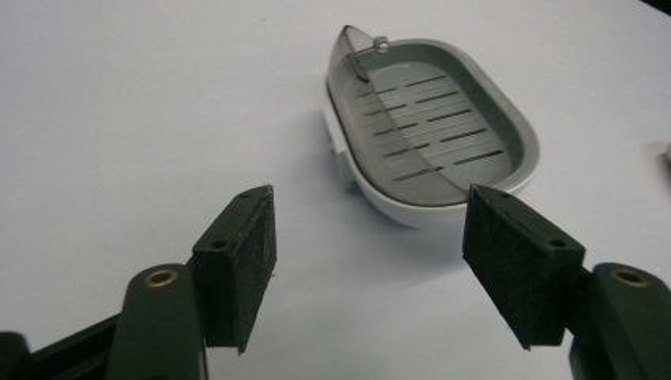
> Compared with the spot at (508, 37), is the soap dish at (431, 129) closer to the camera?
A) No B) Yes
B)
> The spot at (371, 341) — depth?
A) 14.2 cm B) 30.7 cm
A)
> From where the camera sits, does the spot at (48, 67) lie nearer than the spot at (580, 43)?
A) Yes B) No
A)
